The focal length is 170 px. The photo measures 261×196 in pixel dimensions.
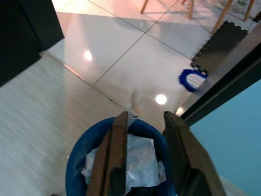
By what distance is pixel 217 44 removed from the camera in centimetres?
108.8

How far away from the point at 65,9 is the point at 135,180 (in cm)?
112.6

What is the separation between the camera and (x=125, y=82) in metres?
0.905

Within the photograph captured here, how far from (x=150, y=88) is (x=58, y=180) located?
0.590 metres

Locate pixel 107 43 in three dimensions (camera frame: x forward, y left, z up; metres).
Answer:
(1.018, 0.136, 0.324)

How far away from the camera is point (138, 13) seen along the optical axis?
1.178 m

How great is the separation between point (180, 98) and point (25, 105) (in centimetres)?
77.3

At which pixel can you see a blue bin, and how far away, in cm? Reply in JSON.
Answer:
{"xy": [84, 151], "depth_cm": 49.2}

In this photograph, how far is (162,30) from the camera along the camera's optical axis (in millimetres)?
1120

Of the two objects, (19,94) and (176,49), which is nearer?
(19,94)

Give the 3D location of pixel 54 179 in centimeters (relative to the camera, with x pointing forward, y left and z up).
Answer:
(66.9, 30.2, -32.6)

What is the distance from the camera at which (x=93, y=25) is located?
107.7 cm

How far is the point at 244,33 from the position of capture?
46.24 inches

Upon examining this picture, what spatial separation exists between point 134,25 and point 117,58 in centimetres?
30.4

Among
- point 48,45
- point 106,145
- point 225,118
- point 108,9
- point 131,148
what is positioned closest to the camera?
point 106,145

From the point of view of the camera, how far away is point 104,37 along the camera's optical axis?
1037mm

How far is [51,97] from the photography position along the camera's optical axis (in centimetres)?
82.8

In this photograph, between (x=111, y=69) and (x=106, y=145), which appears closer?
(x=106, y=145)
